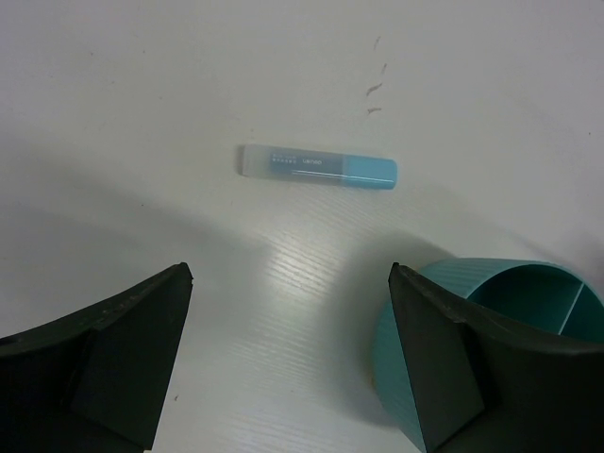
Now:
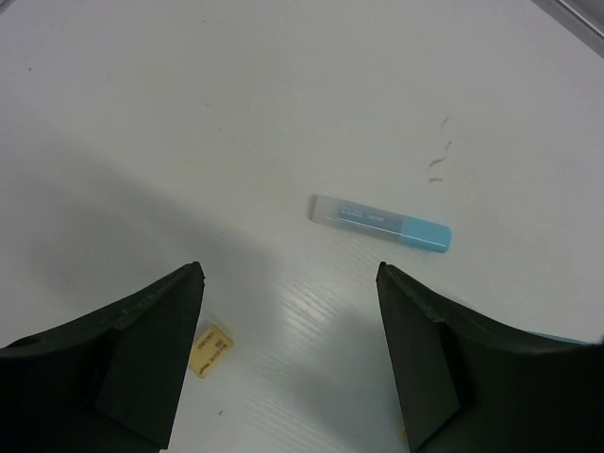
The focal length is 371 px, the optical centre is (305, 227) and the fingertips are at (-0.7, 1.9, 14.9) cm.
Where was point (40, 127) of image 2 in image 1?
out of view
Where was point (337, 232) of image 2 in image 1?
[273, 183]
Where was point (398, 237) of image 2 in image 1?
[341, 179]
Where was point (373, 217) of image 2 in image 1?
[309, 161]
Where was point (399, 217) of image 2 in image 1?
[338, 157]
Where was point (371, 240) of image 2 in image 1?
[312, 187]
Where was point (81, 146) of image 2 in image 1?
out of view
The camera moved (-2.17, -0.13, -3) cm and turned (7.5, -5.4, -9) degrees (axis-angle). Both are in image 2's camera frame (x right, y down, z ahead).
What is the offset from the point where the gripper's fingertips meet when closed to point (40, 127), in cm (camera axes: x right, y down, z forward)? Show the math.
Same point in image 1: out of view, so can't triangulate
Estimated depth ~ 27.0 cm
Right of the camera ~ -19.6 cm
Down from the camera ~ -7.3 cm
From the fingertips = (right, down, depth) - fingertips = (-19.6, -7.3, 27.0) - (-0.7, 1.9, 14.9) = (-18.9, -9.2, 12.1) cm
Between the fingers? no
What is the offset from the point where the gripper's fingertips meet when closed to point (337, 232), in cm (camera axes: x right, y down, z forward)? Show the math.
Same point in image 1: (273, 183)
Lens distortion: small
With the camera's turn undone = (273, 183) rotated by (-7.5, 5.4, 9) degrees = (311, 230)
Shift in x = 311 - 337 = -26 px
Pixels from centre = 311 - 305 = 6 px
Depth = (focal length * move right - pixels from centre * move ahead) / shift = (371 * (-2.17) - 6 * (-3)) / (-26) = (-805.07 - (-18)) / (-26) = -787.07 / (-26) = 30.3 cm
Right of the camera = (x - centre x) * depth / focal length = (337 - 305) * 30.3 / 371 = 2.6 cm
Down from the camera = (y - centre y) * depth / focal length = (232 - 227) * 30.3 / 371 = 0.4 cm
From the fingertips = (right, down, depth) - fingertips = (2.6, 0.4, 30.3) - (-0.7, 1.9, 14.9) = (3.3, -1.5, 15.4) cm
Between the fingers? no
